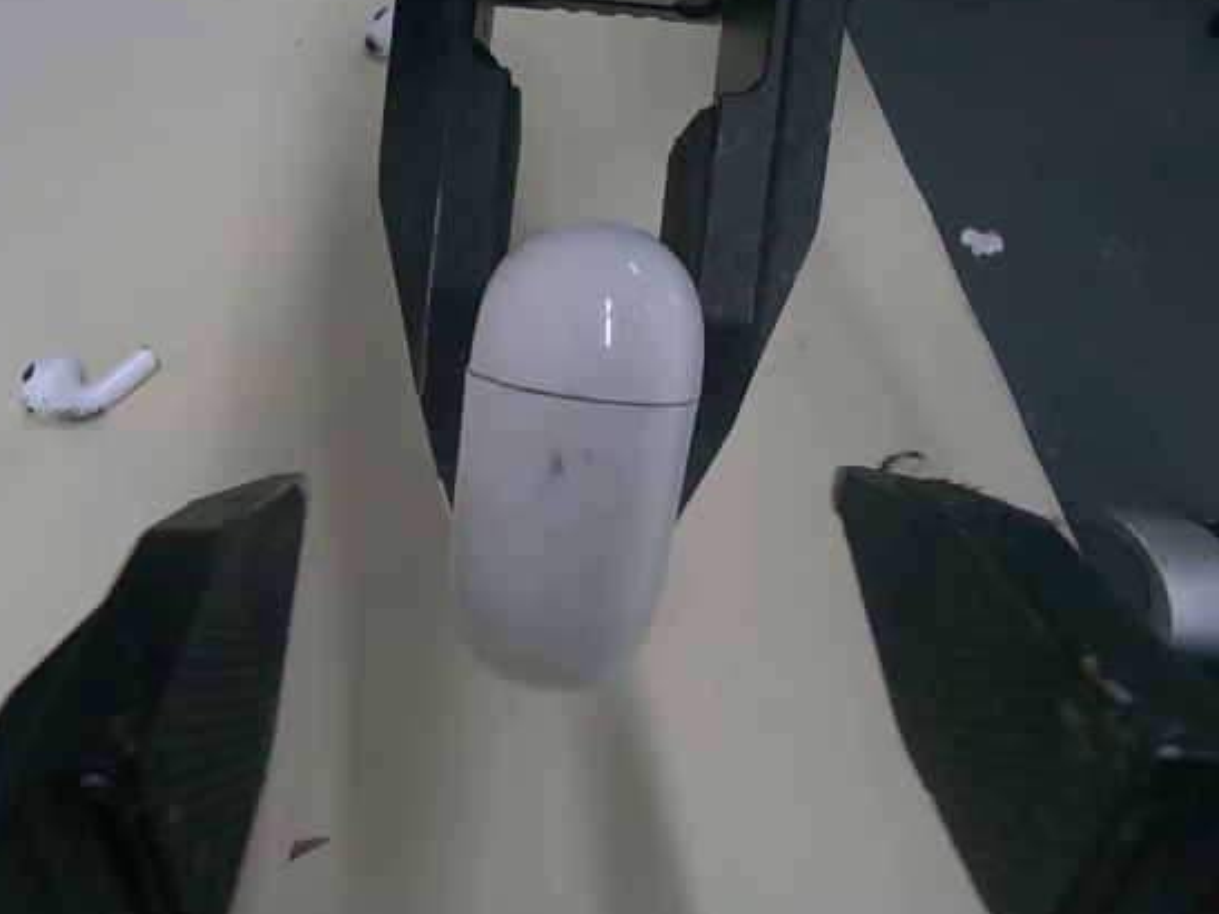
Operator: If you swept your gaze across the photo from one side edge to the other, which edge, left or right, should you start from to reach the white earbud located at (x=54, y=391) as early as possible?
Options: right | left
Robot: left
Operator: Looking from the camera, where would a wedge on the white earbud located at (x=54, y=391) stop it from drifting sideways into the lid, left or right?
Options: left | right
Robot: right
